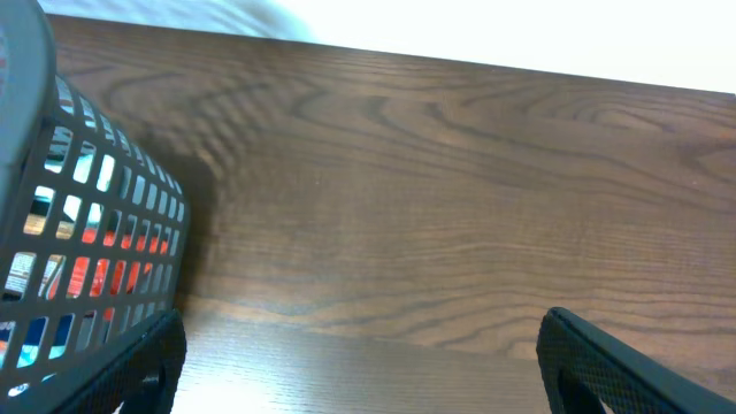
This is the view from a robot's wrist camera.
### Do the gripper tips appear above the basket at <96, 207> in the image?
No.

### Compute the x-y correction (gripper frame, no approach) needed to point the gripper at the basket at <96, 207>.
18.3 cm left and 3.4 cm down.

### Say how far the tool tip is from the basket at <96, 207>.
~24.2 cm.

